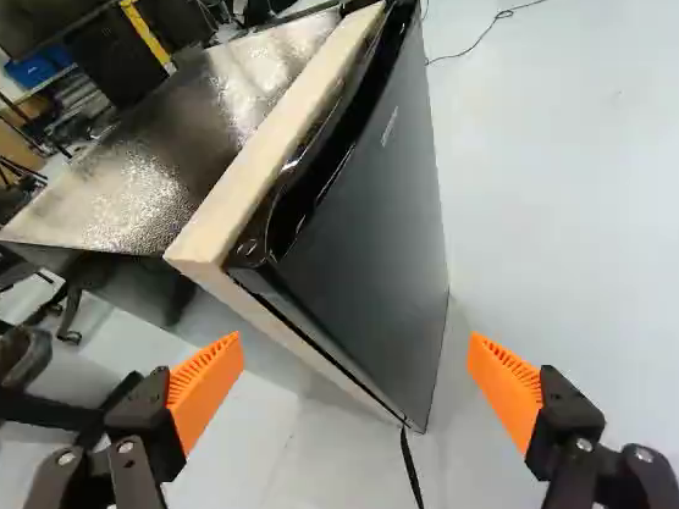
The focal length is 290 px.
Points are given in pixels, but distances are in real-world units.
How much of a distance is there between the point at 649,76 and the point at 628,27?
569 mm

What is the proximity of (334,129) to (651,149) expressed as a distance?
145.1 centimetres

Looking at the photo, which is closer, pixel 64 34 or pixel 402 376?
pixel 402 376

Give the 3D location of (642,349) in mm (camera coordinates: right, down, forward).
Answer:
(783, 245, 676)

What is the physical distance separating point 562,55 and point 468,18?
3.339ft

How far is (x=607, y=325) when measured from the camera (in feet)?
2.422

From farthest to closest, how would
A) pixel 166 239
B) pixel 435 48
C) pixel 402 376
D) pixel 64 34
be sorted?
pixel 64 34 → pixel 435 48 → pixel 402 376 → pixel 166 239

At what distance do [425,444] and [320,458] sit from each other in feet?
0.960

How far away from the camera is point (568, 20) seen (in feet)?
5.941

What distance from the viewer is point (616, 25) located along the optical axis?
1611 millimetres

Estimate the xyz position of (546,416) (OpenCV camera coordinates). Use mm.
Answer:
(79, 62, 102)

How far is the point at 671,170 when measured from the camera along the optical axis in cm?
95.3

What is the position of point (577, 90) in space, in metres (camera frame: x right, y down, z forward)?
(1.151, -0.794, 1.376)

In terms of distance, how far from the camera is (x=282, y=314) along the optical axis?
247 millimetres

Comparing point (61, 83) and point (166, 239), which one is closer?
point (166, 239)

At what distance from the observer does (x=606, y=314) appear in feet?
2.477

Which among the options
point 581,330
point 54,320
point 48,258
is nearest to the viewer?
point 48,258

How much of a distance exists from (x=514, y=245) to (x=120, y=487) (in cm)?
112.3

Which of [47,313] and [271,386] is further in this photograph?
[47,313]

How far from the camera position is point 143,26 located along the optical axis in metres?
3.677

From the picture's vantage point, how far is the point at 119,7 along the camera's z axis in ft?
9.703

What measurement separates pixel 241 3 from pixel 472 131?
4584mm

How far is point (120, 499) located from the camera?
8.4cm
